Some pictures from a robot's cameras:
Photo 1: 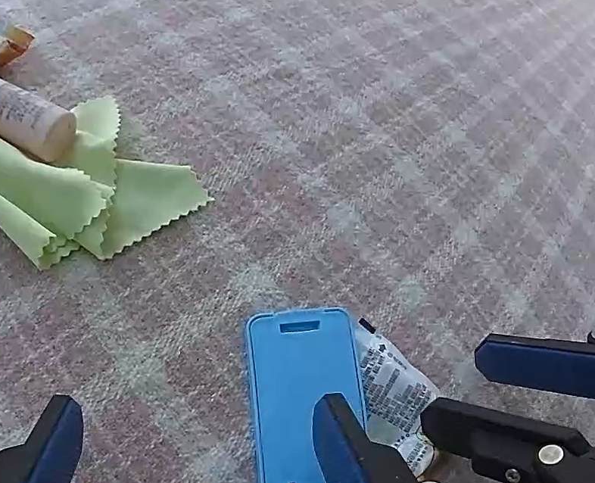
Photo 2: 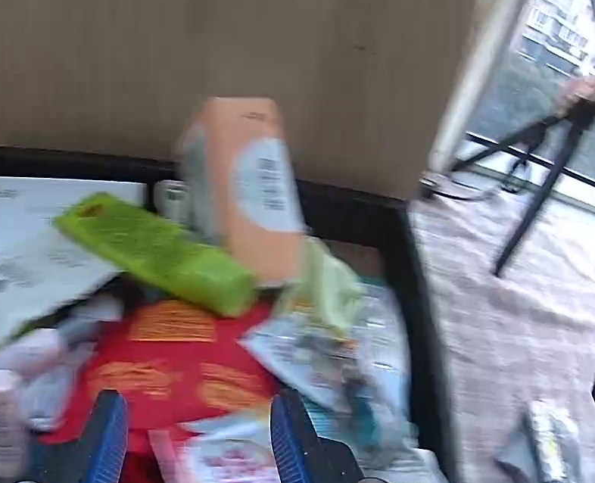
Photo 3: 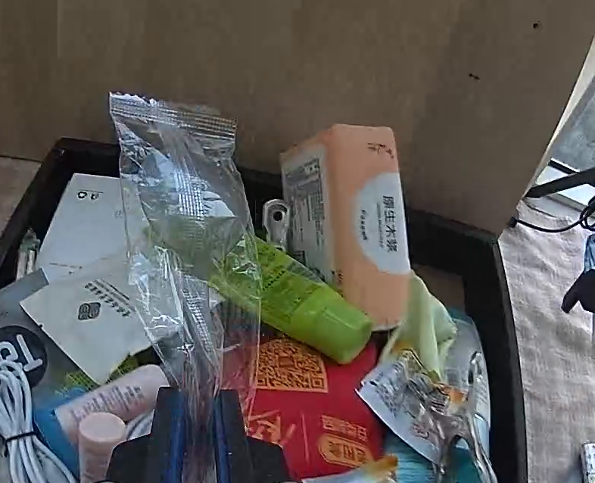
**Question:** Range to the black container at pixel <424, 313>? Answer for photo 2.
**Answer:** 12.0 in

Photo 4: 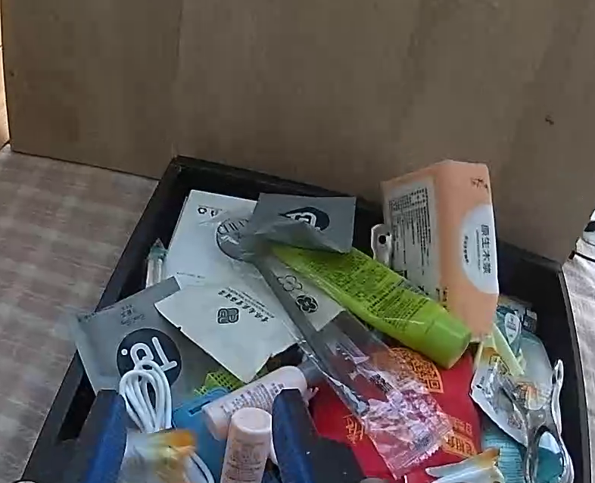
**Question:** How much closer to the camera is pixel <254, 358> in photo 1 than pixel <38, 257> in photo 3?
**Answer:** 4.5 in

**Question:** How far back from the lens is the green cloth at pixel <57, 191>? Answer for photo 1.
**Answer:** 5.7 in

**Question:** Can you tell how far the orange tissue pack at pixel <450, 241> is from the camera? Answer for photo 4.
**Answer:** 10.8 in

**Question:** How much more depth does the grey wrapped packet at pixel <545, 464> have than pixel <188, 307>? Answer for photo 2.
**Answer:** 2.3 in

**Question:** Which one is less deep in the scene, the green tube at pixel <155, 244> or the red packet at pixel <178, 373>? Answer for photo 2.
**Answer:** The red packet

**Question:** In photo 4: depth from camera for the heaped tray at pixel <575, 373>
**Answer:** 11.9 in

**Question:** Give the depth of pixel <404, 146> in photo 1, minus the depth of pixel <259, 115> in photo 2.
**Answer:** -1.5 in

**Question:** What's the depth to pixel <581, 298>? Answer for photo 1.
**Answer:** 8.7 in

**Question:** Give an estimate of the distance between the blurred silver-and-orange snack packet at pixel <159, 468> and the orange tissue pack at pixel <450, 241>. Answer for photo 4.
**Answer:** 8.2 in

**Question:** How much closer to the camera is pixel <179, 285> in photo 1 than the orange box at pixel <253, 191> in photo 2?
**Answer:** 3.7 in

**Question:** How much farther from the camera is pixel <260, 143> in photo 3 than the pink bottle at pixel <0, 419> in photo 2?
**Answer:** 6.9 in

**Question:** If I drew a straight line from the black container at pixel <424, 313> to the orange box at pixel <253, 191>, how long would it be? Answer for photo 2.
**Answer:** 5.6 in

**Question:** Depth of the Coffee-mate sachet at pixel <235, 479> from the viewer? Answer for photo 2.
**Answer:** 6.6 in

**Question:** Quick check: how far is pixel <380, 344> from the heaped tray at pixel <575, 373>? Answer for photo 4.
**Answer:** 7.1 in

